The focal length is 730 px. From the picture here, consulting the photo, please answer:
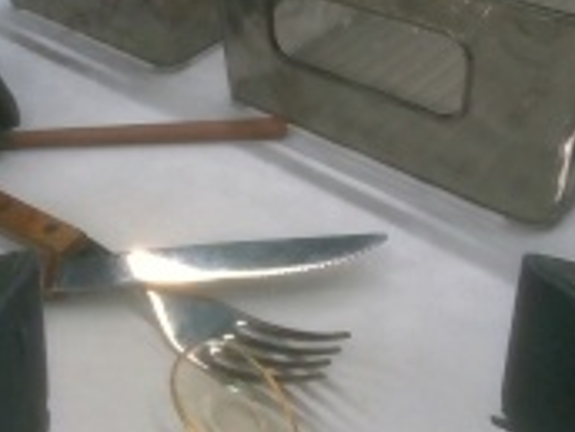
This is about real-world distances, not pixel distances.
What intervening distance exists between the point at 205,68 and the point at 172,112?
3.7 centimetres

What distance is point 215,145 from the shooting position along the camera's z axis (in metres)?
0.301

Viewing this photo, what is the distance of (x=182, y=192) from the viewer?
0.278m

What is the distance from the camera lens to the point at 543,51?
0.211 metres

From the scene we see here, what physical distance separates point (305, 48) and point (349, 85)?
3.0 centimetres

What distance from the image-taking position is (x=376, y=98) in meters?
0.264

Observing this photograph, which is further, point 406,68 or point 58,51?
point 58,51

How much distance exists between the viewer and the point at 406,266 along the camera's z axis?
0.796 feet

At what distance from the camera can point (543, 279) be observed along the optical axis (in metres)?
0.095

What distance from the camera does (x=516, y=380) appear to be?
10.5 centimetres

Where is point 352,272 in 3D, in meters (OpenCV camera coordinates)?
(0.021, 0.019, 0.242)

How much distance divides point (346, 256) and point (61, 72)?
19.6cm

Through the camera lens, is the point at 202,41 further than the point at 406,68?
Yes

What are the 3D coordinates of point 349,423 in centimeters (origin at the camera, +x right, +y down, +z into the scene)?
(1.6, 5.7, 19.9)

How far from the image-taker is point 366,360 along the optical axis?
21.5 centimetres

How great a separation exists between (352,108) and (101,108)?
4.76 inches

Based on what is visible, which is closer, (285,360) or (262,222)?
(285,360)

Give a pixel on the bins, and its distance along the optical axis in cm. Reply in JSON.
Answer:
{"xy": [506, 31], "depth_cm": 21.5}
